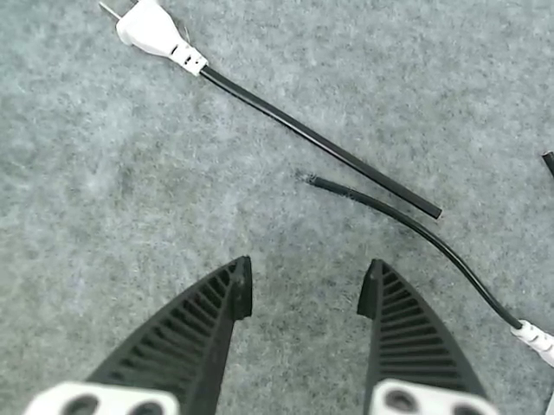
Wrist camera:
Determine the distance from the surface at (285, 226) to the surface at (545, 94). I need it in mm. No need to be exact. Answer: 167 millimetres.
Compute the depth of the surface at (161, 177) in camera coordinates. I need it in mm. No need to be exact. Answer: 173 millimetres.
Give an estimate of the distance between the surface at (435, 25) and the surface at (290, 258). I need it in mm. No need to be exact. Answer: 153 millimetres.
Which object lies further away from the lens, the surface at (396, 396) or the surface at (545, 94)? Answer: The surface at (545, 94).
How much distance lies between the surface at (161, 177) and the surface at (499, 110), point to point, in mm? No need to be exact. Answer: 177 millimetres.
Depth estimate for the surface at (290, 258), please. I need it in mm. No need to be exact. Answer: 174 millimetres.
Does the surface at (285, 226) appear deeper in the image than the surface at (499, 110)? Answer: No.
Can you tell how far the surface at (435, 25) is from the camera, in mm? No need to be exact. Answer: 216 millimetres.
